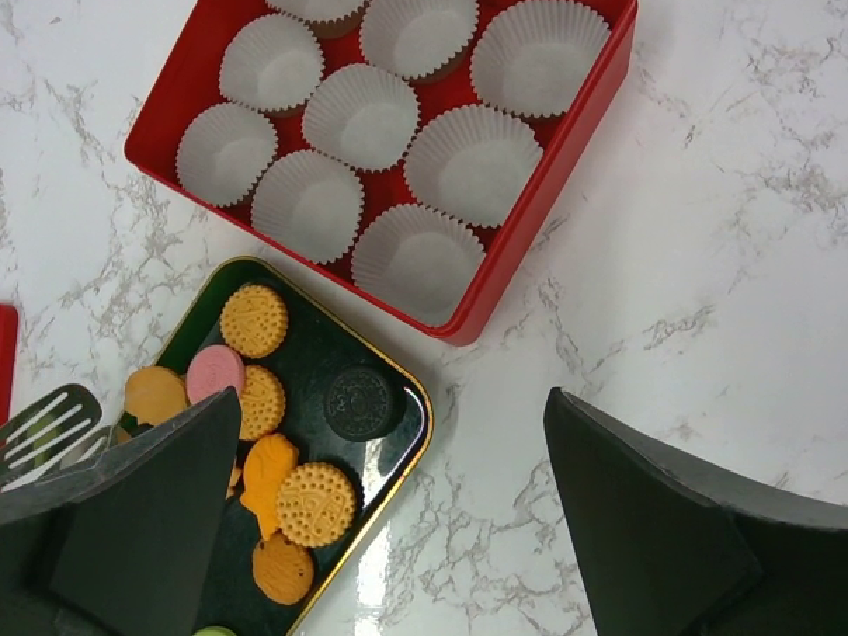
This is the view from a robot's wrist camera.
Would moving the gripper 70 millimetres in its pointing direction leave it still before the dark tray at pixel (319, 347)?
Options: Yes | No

Yes

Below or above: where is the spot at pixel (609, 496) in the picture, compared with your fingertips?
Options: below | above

below

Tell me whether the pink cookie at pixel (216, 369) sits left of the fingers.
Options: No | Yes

Yes

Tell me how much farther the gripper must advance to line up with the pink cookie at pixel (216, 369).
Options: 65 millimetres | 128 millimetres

128 millimetres

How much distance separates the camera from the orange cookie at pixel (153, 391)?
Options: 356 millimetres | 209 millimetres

356 millimetres

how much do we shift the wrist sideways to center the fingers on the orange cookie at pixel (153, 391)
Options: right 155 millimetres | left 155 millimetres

left 155 millimetres

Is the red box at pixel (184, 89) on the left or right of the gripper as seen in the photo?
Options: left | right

left

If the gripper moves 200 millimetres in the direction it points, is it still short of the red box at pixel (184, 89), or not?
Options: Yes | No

Yes

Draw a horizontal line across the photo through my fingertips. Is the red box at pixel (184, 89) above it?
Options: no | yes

yes

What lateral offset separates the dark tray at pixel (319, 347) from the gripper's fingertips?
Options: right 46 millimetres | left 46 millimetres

left 46 millimetres

